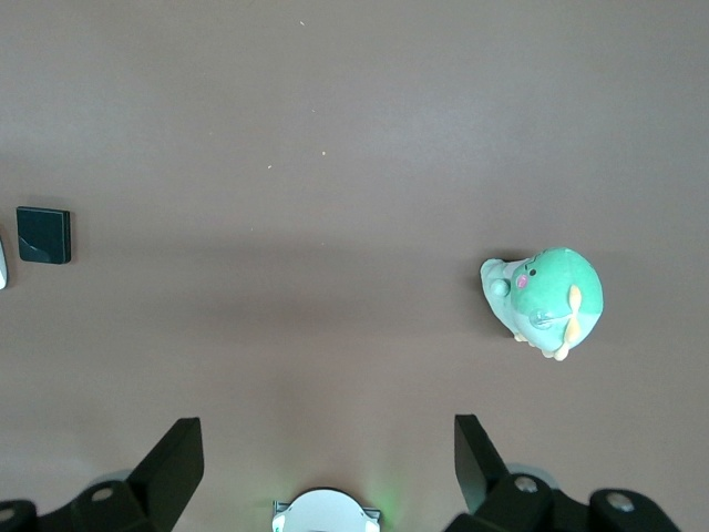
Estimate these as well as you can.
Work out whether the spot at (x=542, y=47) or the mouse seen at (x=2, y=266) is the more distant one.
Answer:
mouse seen at (x=2, y=266)
